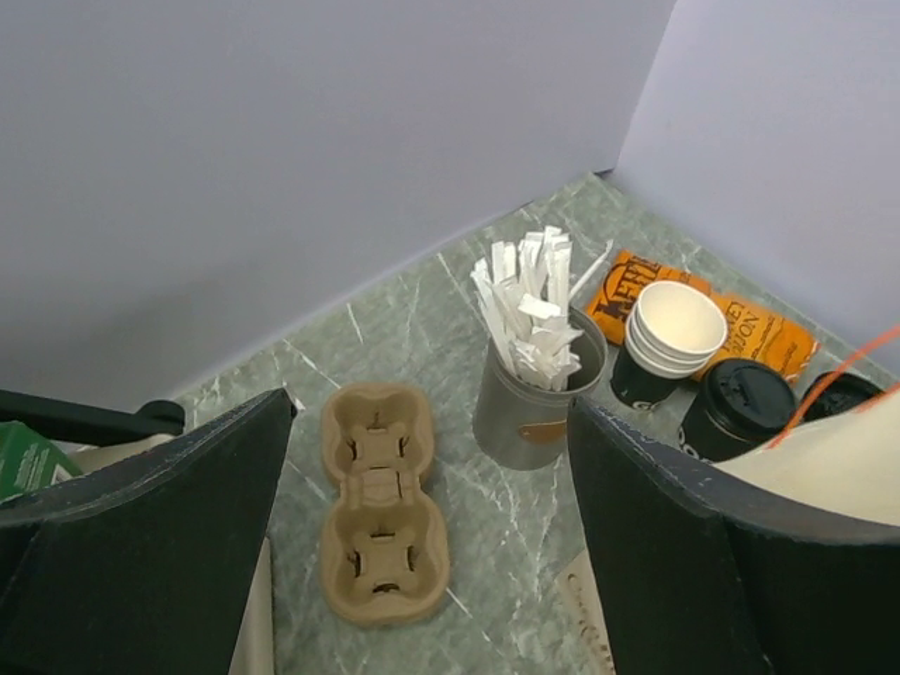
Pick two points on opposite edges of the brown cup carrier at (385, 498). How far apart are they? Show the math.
True span ≈ 21.4 cm
Endpoints: (385, 384), (385, 623)
Span in the image = 623 − 384 = 239 px
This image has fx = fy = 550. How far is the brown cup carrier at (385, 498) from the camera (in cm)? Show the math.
Depth = focal length × true span / span in the image = 550 × 21.4 / 239 = 49.2 cm
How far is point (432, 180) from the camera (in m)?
0.660
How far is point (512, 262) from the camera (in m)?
0.454
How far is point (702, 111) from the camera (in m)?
0.760
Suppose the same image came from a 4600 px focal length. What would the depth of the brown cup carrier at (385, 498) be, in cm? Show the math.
Depth = focal length × true span / span in the image = 4600 × 21.4 / 239 = 411.9 cm
